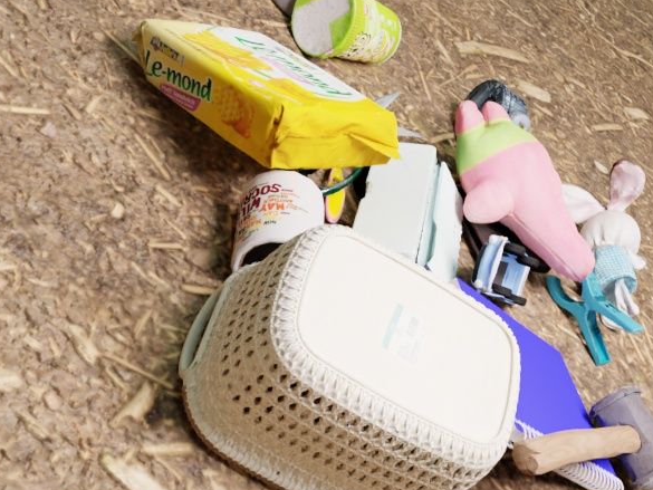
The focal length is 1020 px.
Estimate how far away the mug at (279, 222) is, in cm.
89.2
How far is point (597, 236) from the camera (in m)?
1.19
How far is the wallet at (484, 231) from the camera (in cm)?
117.1
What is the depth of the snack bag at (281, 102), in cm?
96.6
